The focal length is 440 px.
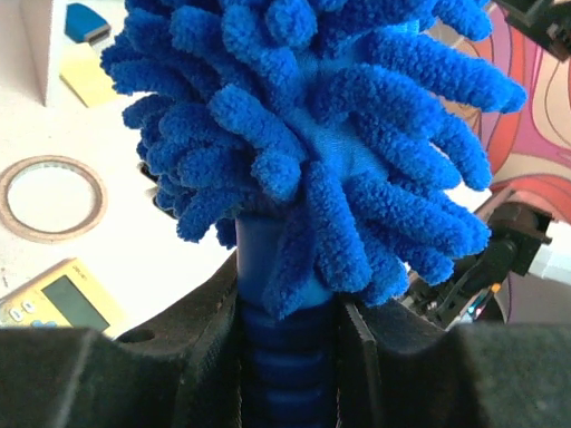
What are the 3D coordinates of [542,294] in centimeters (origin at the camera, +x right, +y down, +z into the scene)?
(40.8, 12.8, 68.7)

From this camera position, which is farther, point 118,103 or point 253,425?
point 118,103

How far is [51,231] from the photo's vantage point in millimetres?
405

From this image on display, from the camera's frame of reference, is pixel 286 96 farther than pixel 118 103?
No

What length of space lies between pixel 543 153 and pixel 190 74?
0.846 m

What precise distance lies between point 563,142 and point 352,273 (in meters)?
0.826

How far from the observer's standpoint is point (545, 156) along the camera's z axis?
2.539 ft

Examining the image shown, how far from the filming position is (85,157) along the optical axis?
0.455 metres

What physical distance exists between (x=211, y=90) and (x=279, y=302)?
45mm

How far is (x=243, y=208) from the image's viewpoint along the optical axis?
9.6 centimetres

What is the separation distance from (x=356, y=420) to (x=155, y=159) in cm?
6.7

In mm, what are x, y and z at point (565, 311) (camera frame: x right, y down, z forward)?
(446, 155, 687)

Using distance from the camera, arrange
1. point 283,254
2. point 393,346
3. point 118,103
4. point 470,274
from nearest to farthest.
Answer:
point 393,346
point 283,254
point 118,103
point 470,274

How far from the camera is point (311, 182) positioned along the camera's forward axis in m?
0.085

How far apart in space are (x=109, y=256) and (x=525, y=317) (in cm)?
59.1

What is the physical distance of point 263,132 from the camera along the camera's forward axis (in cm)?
8.1

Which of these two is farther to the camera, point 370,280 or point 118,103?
point 118,103

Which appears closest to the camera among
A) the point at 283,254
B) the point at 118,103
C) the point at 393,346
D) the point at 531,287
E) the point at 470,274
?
the point at 393,346

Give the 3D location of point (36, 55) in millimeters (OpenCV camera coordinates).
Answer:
(-261, -167, 455)

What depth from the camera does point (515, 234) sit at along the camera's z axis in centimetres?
51.6

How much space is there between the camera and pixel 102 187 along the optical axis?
17.41 inches

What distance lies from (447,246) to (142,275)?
15.18 inches

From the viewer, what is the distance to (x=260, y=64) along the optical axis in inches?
3.07
